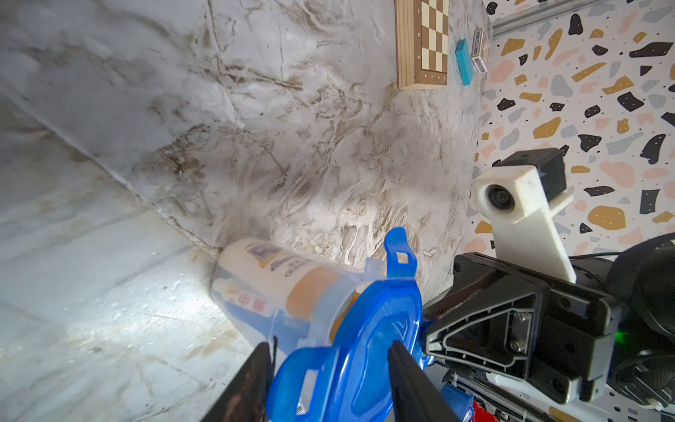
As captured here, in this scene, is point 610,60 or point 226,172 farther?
point 610,60

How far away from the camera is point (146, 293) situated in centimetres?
17.0

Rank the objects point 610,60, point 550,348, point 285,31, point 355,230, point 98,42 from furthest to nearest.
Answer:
point 610,60, point 355,230, point 285,31, point 550,348, point 98,42

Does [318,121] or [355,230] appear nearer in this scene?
[318,121]

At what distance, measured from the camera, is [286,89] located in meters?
0.229

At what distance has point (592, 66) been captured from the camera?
0.588 metres

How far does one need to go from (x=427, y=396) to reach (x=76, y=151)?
0.206 metres

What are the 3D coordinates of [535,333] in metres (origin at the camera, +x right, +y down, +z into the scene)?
(0.135, 0.072, 0.159)

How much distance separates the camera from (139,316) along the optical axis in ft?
0.554

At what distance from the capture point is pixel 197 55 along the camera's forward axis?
0.570 ft

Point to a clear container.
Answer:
(255, 292)

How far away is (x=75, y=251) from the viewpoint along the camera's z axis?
0.142 m

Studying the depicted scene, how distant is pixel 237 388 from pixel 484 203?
18.5 centimetres

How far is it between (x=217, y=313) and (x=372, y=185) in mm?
248

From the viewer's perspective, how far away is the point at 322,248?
29.4 cm

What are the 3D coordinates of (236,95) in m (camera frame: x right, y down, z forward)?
(-0.081, -0.096, 0.197)

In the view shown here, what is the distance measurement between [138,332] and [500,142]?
2.928 feet

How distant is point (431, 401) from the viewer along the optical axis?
0.209 feet
